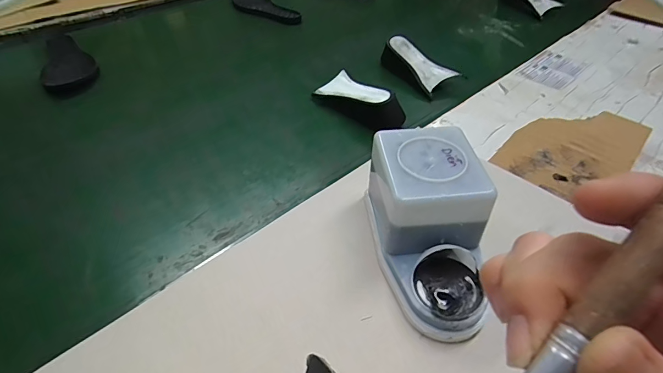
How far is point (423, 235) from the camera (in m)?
0.34
